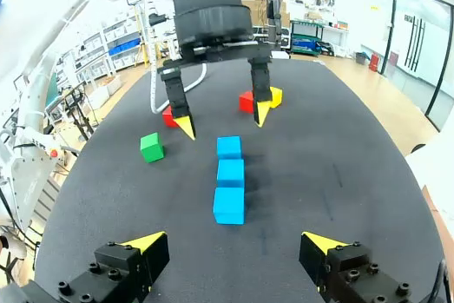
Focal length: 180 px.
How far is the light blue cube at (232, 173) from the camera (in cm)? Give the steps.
Real size ≈ 3.0 cm
Endpoints: (217, 173), (244, 173)
Apparent size = 244 − 217 = 27 px
Distance = focal length × real size ÷ apparent size = 180 × 3.0 ÷ 27 = 20.0 cm
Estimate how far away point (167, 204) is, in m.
0.214
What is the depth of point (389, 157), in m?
0.250
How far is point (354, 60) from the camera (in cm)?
326.6
